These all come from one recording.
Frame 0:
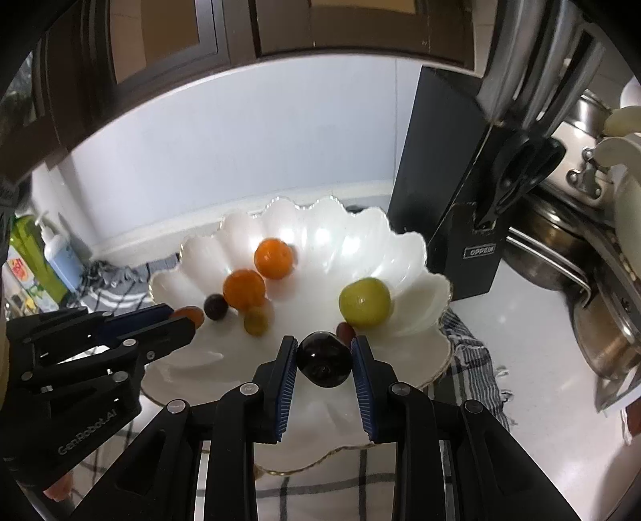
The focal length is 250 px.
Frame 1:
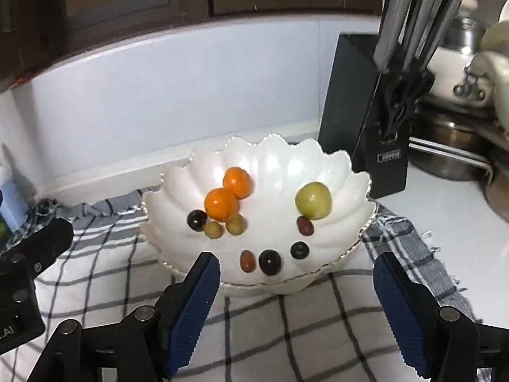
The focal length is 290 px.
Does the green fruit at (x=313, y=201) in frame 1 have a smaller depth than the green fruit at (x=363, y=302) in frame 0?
no

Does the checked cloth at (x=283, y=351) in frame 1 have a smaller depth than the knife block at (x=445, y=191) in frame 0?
no

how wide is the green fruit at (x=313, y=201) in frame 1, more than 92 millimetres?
no

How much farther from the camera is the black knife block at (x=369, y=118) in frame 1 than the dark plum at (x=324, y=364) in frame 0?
246 millimetres

